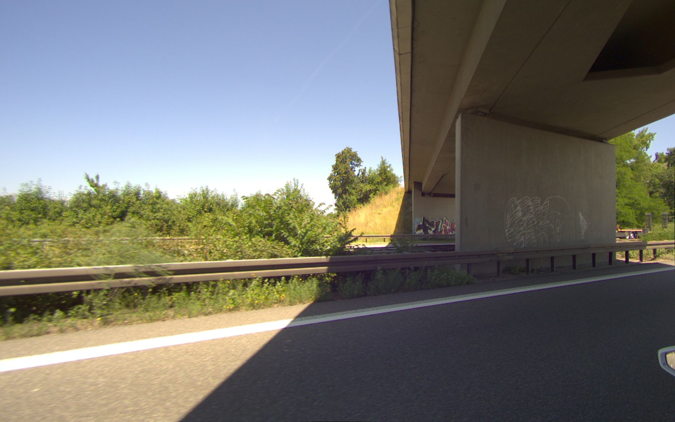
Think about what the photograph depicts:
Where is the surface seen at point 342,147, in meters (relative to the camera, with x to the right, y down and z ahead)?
(0.42, -10.11, 54.79)

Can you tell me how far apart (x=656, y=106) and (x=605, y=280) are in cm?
644

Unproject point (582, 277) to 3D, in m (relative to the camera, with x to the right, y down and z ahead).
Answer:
(6.00, 1.52, 8.57)

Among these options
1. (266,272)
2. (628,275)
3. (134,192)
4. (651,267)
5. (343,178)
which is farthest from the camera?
(343,178)

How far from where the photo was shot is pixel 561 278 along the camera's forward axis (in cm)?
820

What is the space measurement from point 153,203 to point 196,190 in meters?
3.60

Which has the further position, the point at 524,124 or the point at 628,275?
the point at 524,124

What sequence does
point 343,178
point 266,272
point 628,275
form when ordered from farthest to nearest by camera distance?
1. point 343,178
2. point 628,275
3. point 266,272

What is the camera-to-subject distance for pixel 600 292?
6.92 meters

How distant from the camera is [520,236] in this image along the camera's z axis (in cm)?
1129

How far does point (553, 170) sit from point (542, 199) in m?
1.25

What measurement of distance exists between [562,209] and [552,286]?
21.2 ft

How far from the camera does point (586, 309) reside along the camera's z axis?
5548 millimetres

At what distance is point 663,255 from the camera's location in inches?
572

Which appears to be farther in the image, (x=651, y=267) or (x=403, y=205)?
(x=403, y=205)

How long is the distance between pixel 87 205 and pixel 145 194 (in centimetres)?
415

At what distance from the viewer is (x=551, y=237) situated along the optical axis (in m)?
12.2

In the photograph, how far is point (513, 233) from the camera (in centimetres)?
1107

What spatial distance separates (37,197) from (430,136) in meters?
28.8

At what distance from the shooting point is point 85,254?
17.7 feet

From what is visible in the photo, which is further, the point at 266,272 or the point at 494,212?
the point at 494,212

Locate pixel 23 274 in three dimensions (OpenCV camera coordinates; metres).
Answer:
(-4.03, 0.74, 4.40)

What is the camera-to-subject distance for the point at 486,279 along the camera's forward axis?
789cm
